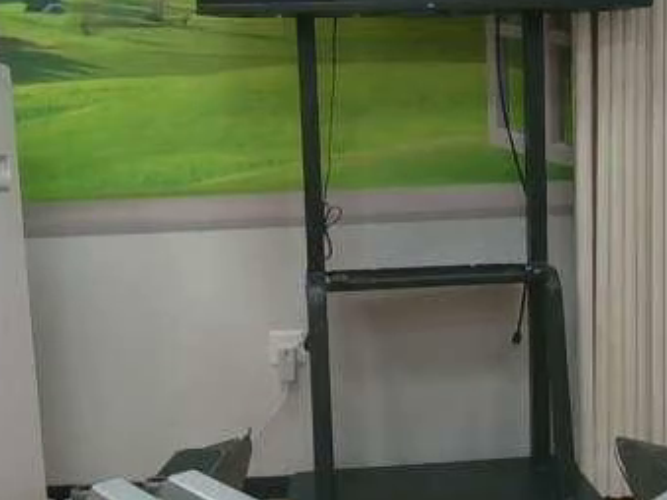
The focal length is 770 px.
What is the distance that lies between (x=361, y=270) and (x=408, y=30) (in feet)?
1.934

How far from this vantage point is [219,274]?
1935 mm

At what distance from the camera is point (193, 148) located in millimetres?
1908

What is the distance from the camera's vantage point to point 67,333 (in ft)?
6.438

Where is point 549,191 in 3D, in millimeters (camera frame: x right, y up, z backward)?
(536, 143, -1871)

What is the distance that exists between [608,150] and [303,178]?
0.701 metres

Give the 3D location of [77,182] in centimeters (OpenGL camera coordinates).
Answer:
(-61.5, 16.3, -192.5)

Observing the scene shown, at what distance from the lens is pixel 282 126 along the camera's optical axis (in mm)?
1895

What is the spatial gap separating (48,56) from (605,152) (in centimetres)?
132.9

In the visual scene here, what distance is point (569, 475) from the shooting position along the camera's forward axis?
63.97 inches

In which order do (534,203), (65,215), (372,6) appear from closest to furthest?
1. (372,6)
2. (534,203)
3. (65,215)

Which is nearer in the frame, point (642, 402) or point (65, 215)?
point (642, 402)

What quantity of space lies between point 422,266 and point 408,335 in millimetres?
218

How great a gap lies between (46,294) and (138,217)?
300mm

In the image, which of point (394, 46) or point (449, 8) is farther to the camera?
point (394, 46)

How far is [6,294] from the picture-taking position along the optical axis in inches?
62.79

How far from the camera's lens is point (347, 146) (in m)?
1.894

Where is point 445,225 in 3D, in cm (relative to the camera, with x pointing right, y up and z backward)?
(28.1, 6.0, -190.4)

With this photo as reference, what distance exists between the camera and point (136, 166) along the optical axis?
1917 millimetres

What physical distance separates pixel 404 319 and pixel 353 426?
0.304m

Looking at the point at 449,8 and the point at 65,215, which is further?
the point at 65,215

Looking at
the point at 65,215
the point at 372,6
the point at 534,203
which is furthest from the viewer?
the point at 65,215

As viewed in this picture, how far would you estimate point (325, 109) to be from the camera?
188.6 cm
